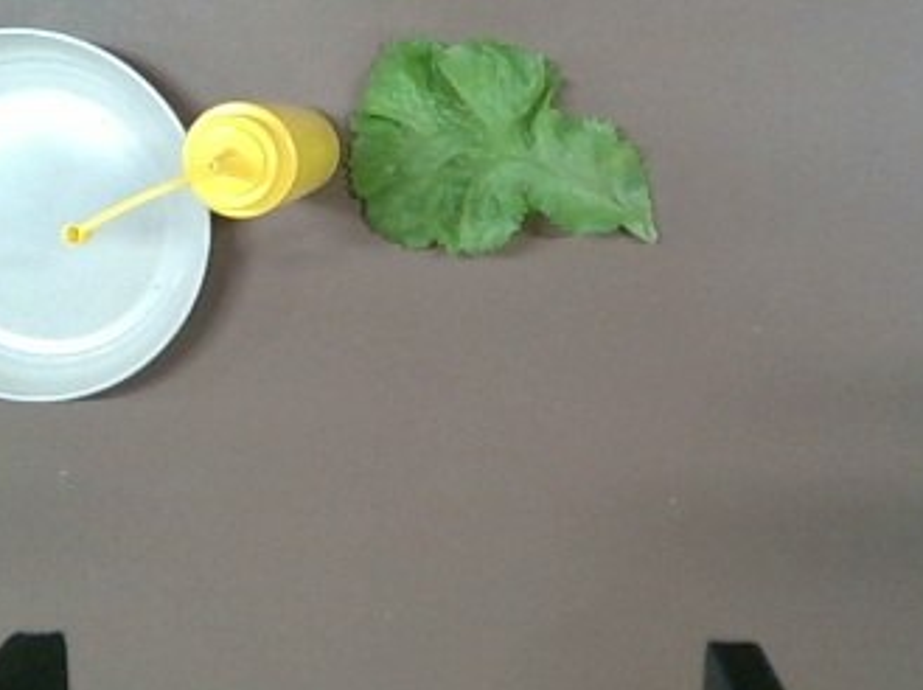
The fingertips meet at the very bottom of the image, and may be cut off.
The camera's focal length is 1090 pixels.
Query: How would you describe where the leaf at (469, 152) is, relative to the fingers, on all three gripper axes? Measure in cm. No need to be exact. Say it as you would aloud.
Result: Right two centimetres, up seven centimetres and forward forty-two centimetres.
